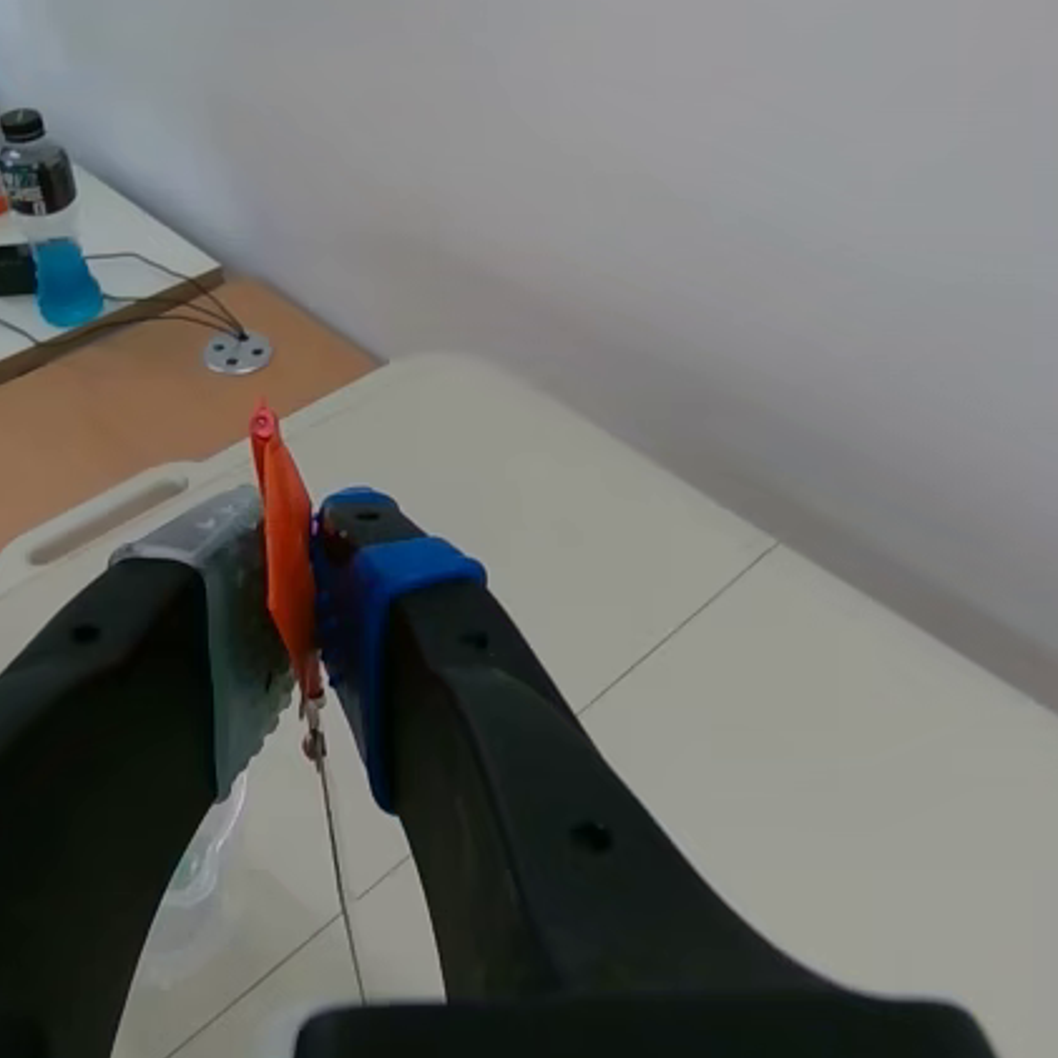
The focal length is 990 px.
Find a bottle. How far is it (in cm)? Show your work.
Location: (33, 167)
Opposite edges: (17, 109), (81, 323)
Apparent size = sqrt((81 - 17)**2 + (323 - 109)**2) = 223 px
True size ~ 22.9 cm
Depth = focal length * true size / apparent size = 990 * 22.9 / 223 = 101.7 cm
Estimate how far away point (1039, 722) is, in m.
0.48
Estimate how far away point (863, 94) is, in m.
0.54
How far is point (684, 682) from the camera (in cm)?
49.7
